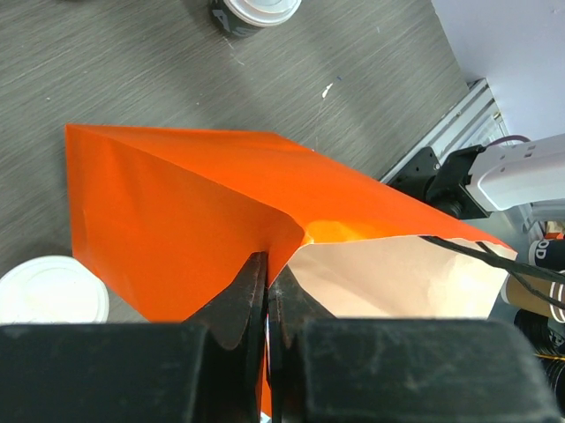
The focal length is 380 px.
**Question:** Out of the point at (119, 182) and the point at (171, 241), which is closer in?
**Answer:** The point at (171, 241).

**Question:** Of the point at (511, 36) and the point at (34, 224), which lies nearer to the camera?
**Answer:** The point at (34, 224).

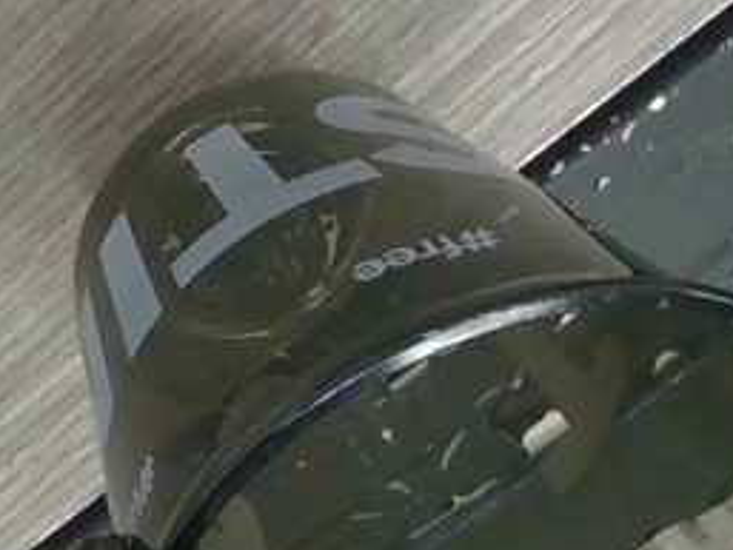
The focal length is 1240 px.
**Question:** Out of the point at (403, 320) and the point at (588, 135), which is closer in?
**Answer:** The point at (403, 320).

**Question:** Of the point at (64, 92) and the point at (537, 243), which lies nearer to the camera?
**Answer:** The point at (537, 243).

